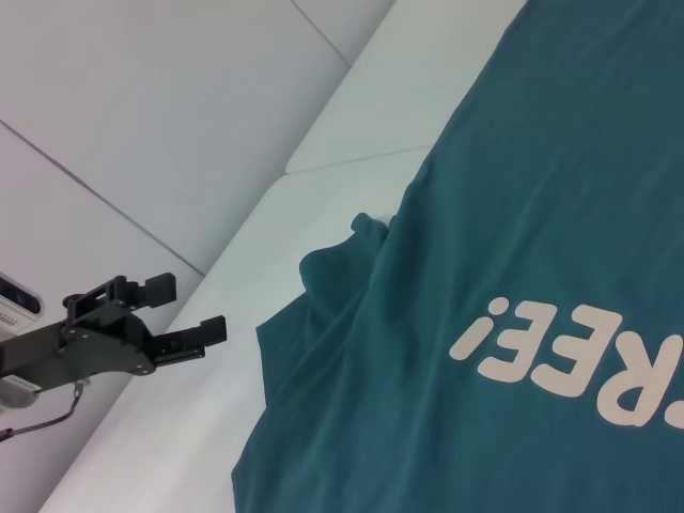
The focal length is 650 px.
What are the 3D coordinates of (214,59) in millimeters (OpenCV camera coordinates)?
(-184, -276, 898)

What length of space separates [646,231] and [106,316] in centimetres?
34.6

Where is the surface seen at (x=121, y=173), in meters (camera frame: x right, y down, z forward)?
(-0.294, -0.111, 0.844)

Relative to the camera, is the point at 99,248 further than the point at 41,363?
Yes

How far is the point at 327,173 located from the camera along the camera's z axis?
30.62 inches

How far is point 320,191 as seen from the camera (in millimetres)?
758

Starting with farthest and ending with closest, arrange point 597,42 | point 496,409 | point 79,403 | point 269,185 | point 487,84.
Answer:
1. point 269,185
2. point 79,403
3. point 487,84
4. point 597,42
5. point 496,409

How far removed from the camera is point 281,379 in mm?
539

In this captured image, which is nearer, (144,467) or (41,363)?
(41,363)

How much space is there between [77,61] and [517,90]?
1.784 feet

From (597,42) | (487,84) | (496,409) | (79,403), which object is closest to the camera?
(496,409)

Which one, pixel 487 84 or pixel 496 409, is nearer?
pixel 496 409

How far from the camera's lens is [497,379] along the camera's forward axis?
1.230 ft

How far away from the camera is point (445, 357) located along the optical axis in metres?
0.415

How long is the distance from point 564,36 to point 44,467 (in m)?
0.763

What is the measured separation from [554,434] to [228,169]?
69.3 centimetres

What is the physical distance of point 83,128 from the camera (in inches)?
32.02

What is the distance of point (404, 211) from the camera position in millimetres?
548

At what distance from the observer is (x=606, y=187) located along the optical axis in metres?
0.412

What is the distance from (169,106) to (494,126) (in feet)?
1.609

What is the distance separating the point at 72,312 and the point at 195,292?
0.401m

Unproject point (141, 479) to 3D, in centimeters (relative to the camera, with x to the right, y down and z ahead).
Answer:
(-19.8, 21.1, 62.8)

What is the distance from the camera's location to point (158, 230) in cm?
88.1
